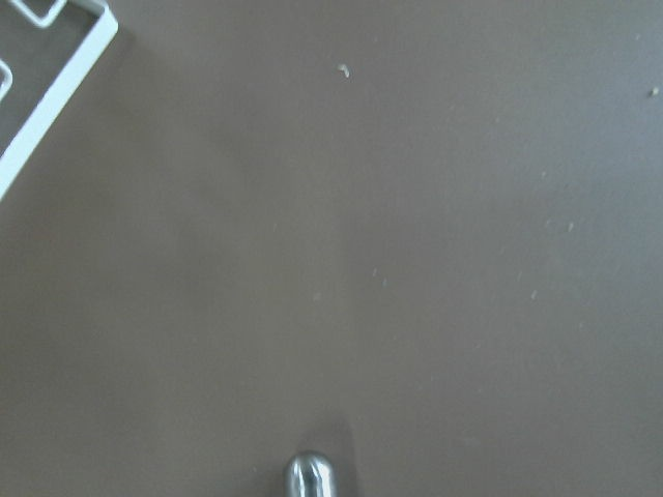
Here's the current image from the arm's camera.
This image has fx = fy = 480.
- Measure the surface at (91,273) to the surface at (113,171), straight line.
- approx. 56 millimeters
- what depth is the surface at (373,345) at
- approx. 244 millimeters
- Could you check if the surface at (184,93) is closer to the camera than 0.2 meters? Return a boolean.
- false
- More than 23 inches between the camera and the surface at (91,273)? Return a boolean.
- false
